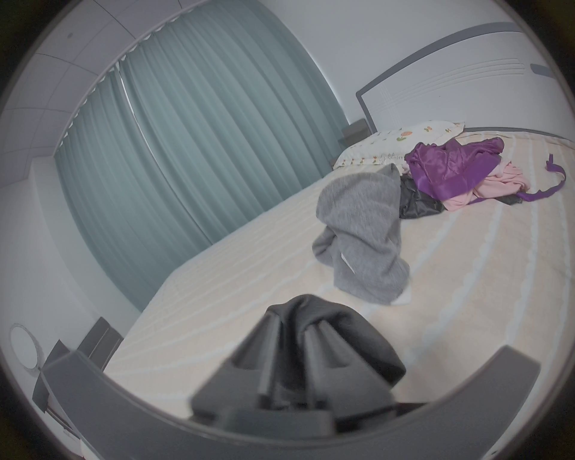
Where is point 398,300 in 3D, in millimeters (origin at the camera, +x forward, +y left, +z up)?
(149, -131, -83)

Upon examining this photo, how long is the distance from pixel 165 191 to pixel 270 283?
140.5cm

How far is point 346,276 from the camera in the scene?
19.1 cm

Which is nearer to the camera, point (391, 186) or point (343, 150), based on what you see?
point (391, 186)

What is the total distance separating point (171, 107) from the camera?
91.9 cm

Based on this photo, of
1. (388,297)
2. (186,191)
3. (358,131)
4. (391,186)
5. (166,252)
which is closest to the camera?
(388,297)

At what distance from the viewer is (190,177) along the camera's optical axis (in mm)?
1154

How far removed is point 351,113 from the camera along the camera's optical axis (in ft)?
3.649

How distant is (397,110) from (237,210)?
1.399m

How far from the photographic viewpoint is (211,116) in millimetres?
1028

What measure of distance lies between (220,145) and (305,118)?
765 mm

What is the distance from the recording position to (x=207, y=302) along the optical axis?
1.254 ft

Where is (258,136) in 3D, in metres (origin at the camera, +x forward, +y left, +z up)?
(1.152, 0.236, 0.776)

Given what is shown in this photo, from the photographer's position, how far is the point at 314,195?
0.756 meters

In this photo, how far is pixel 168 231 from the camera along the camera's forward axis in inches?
48.86

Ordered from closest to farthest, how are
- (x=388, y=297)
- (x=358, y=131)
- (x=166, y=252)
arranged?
(x=388, y=297), (x=358, y=131), (x=166, y=252)

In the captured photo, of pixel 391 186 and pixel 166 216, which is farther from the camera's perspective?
pixel 166 216

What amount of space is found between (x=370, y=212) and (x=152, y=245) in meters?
1.818

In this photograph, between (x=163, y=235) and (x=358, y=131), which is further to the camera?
(x=163, y=235)

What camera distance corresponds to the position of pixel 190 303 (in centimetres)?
43.0

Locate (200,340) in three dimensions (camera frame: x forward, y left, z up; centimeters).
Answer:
(25.9, 18.3, -23.2)

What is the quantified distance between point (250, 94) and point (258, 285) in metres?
1.459

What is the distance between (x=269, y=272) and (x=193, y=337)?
0.785 feet
